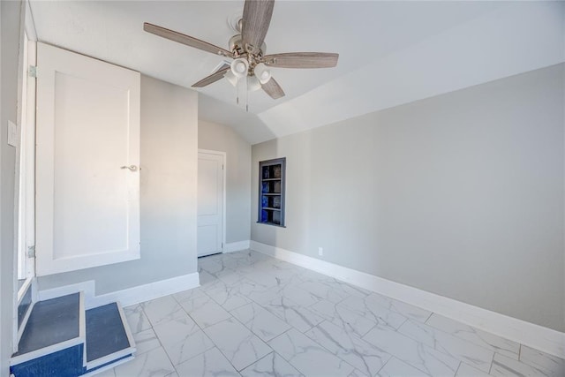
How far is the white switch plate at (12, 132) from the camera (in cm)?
130.2
